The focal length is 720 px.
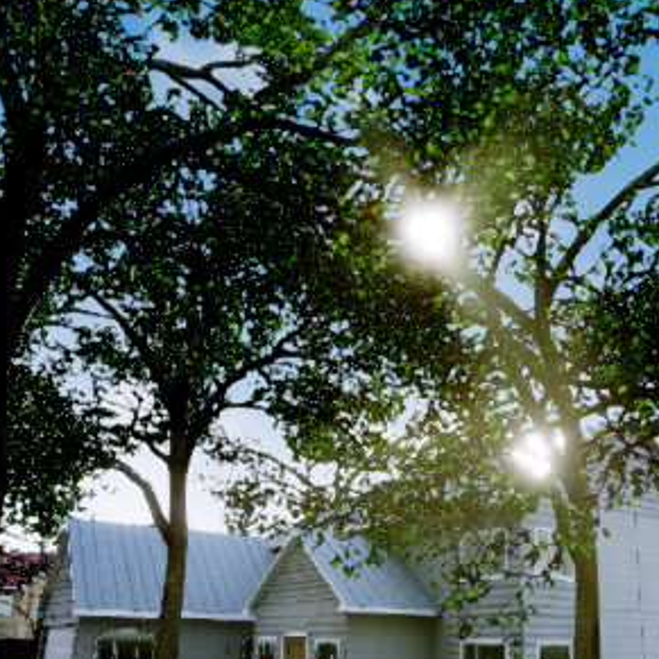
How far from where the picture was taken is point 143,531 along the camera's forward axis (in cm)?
2832

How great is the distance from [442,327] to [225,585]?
67.8 ft

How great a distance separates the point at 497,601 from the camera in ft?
60.3

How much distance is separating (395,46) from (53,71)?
4.03 meters

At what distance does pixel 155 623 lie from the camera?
24.7m

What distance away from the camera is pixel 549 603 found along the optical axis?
59.1ft

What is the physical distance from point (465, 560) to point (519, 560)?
2.33m

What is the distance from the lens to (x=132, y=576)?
25560 millimetres

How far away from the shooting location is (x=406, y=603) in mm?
19953

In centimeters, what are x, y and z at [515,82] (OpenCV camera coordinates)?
(239, -299, 934)

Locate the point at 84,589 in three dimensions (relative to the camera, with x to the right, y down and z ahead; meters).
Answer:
(-7.84, 8.72, 24.23)

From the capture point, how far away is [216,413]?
18.2 meters

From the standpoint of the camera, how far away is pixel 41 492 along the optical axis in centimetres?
1540

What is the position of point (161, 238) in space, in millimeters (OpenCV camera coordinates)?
(-2378, -1218, 11676)

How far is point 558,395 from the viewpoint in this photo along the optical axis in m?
10.9
